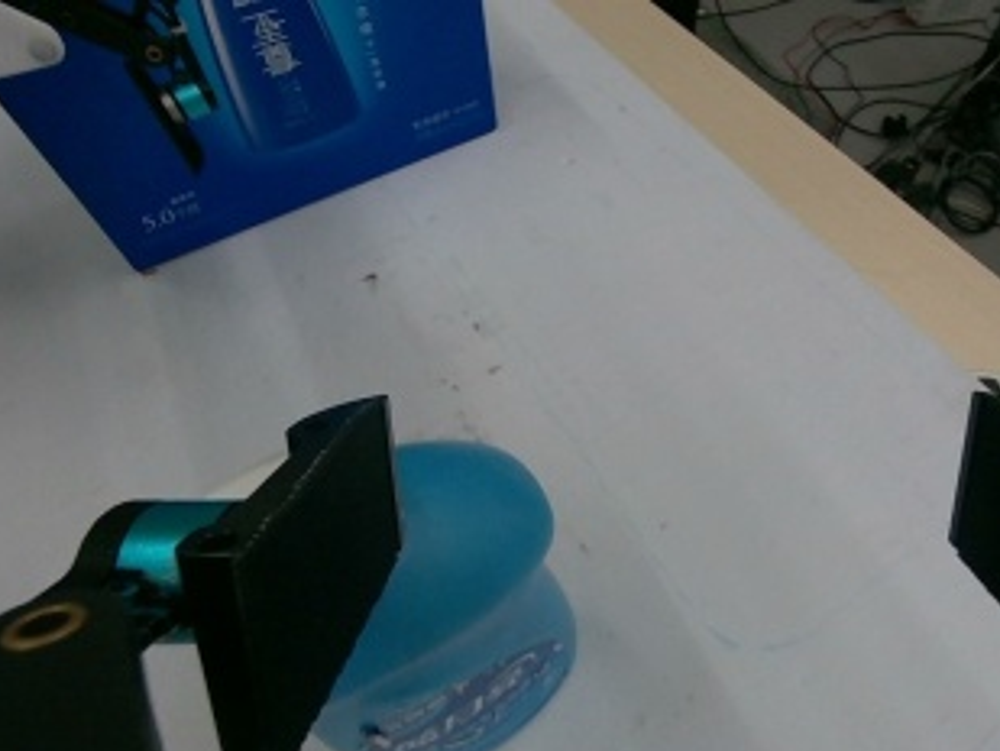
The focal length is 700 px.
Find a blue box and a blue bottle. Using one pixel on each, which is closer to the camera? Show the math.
Blue box: at (357, 92), depth ≈ 40.9 cm
Blue bottle: at (461, 658), depth ≈ 18.1 cm
Depths: 18.1 < 40.9
Answer: blue bottle
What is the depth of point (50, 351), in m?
0.385
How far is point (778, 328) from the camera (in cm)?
39.3
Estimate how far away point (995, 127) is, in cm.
139.0
